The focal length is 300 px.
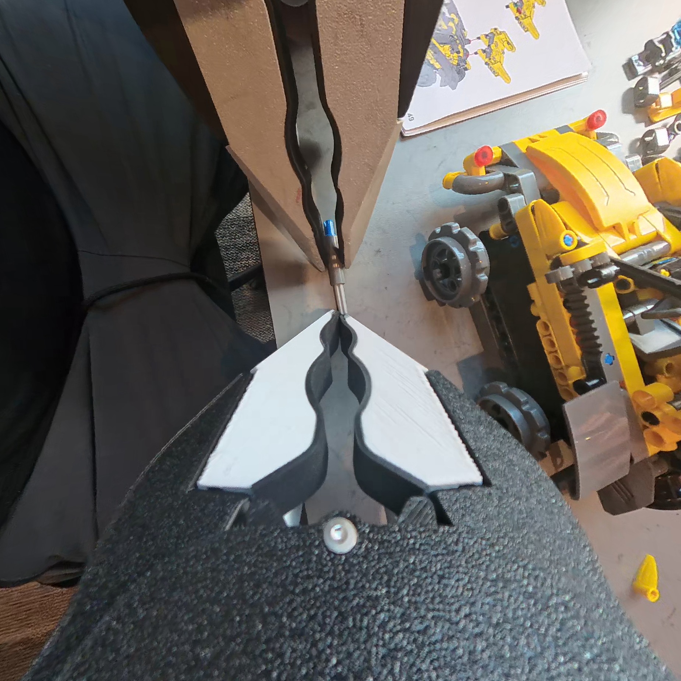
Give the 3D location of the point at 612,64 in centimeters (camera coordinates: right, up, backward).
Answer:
(16.5, 16.7, -18.2)

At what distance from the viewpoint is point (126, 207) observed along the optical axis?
0.24 metres

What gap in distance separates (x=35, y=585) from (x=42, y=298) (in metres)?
0.99

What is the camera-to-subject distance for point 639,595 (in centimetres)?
17.7

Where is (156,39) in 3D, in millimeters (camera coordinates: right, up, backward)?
(-53, 87, -88)

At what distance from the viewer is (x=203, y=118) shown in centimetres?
10.1

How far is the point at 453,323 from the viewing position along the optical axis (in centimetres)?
16.4

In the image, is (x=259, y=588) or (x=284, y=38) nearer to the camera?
(x=259, y=588)

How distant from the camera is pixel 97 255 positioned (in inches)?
8.94

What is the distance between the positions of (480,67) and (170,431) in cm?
30.9

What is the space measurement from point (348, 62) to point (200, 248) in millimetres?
304

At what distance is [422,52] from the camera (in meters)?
0.09

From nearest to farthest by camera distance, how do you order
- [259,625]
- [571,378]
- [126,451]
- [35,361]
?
[259,625] → [571,378] → [35,361] → [126,451]

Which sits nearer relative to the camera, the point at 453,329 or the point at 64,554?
the point at 453,329

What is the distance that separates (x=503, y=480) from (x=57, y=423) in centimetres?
27.2

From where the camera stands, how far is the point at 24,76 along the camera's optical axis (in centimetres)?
21.8

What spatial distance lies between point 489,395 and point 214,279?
320 millimetres

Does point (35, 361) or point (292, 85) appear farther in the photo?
point (35, 361)

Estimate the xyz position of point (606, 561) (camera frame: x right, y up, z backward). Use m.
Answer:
(0.159, -0.133, -0.174)

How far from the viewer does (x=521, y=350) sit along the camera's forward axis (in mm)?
142

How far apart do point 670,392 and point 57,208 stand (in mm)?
353

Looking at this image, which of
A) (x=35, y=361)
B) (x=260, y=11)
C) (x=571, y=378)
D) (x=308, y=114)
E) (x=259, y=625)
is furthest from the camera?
(x=35, y=361)

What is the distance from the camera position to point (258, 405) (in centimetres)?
8.3
